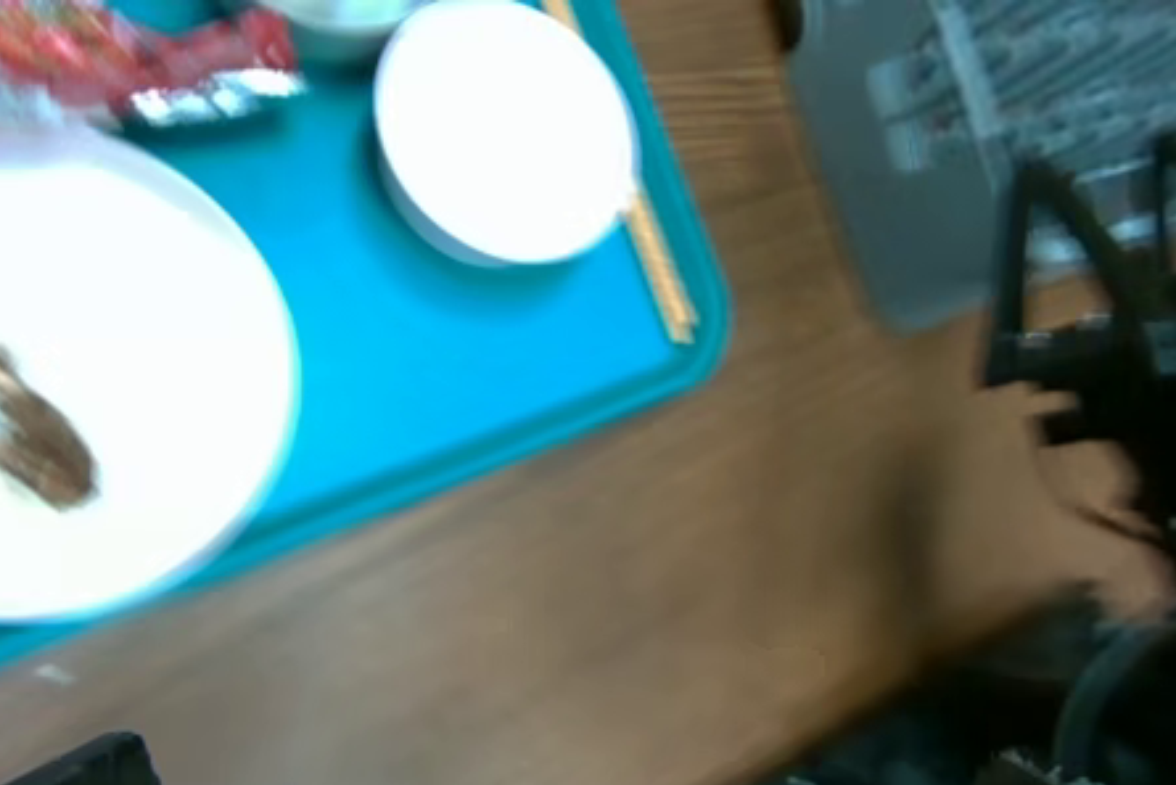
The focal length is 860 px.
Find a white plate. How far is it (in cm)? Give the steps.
Pixel: (25, 239)
Endpoints: (10, 133), (10, 619)
Apparent size = 619 - 133 = 486 px
True size ~ 17.9 cm
Depth = focal length * true size / apparent size = 860 * 17.9 / 486 = 31.7 cm
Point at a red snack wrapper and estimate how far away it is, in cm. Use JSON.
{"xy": [14, 56], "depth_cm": 31.0}
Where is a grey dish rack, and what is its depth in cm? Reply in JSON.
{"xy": [947, 88], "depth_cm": 42.5}
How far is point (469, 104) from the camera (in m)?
0.369
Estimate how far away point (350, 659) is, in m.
0.362
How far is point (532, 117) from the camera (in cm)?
38.5
